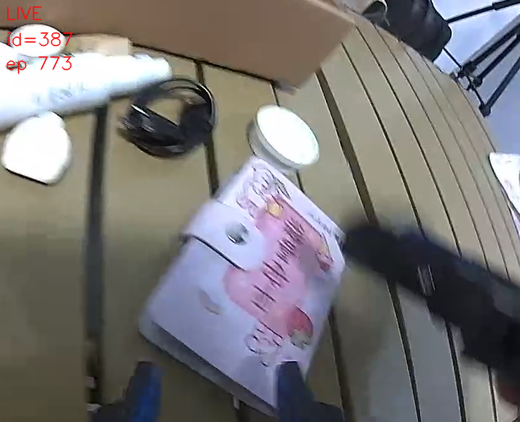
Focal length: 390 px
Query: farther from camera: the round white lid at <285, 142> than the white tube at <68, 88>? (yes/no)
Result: yes
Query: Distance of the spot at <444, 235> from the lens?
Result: 0.308 m
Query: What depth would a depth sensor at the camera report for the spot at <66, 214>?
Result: 0.148 m
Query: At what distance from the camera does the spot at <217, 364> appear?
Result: 0.136 m
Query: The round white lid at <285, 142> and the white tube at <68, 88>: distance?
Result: 0.119 m
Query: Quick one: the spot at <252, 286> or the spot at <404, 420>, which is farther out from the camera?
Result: the spot at <404, 420>
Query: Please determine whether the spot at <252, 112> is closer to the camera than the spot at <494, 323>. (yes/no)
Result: no
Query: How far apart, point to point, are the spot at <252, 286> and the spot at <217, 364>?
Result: 0.036 m
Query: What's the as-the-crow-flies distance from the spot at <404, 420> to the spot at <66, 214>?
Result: 0.207 m
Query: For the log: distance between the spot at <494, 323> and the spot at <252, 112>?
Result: 0.192 m
